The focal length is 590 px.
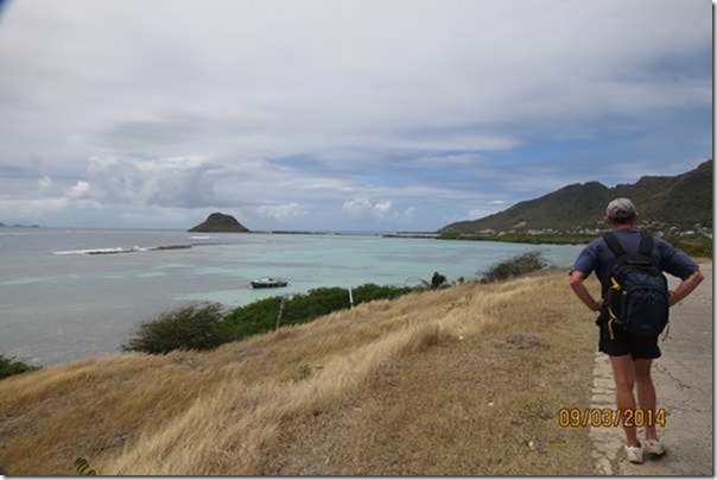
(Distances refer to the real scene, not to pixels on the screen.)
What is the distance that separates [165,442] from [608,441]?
3.88 m

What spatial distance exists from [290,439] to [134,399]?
7.27 metres

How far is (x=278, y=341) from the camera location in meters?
17.7

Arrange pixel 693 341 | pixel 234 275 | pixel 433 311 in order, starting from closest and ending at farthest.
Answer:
1. pixel 693 341
2. pixel 433 311
3. pixel 234 275

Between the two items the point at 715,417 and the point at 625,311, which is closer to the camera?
the point at 625,311

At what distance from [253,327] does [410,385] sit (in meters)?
25.4

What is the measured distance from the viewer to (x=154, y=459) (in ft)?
16.5

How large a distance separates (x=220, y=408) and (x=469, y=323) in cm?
509

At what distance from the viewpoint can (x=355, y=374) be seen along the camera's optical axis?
6.79 meters

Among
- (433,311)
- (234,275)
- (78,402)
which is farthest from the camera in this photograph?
(234,275)

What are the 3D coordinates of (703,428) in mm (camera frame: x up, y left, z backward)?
(-1538, -2820, -4836)

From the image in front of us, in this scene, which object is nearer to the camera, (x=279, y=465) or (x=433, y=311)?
(x=279, y=465)

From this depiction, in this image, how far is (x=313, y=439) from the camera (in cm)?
500

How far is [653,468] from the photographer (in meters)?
4.00

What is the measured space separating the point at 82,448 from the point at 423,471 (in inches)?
281

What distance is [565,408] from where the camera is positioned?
5.40 metres

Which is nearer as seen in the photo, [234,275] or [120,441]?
[120,441]

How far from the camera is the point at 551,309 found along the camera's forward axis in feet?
39.3

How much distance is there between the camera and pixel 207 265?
7988cm

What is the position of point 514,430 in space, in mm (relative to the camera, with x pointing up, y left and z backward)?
(-1553, -1272, -4820)

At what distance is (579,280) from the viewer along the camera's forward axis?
386 centimetres

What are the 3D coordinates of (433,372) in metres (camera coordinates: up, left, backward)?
(-1.56, -0.89, -6.98)

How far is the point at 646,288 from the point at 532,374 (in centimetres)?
328
